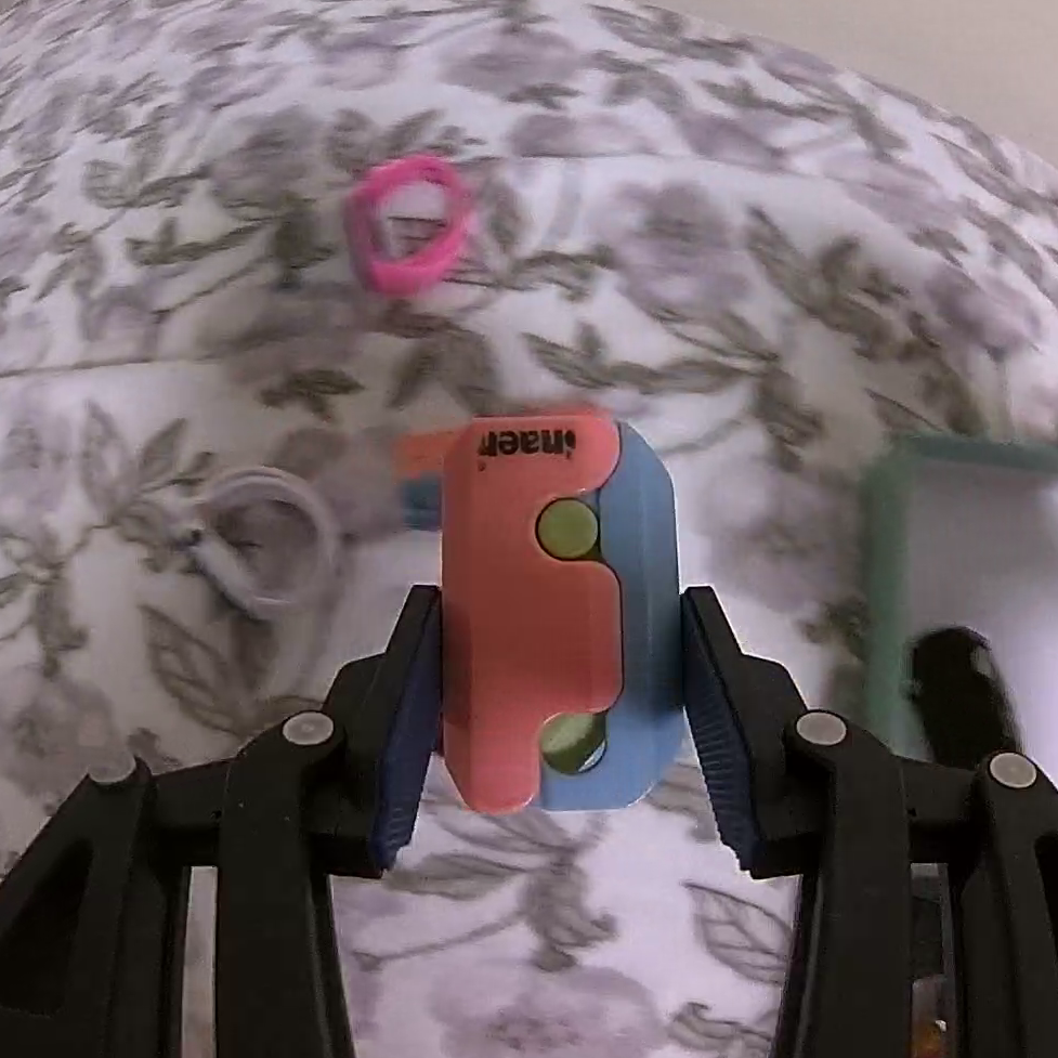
> Is the orange-and-blue block small enough across to fit a 8 cm opening?
Yes.
> Could you estimate how far the floral cloth is from the camera? Measure in cm.
Around 25.8 cm.
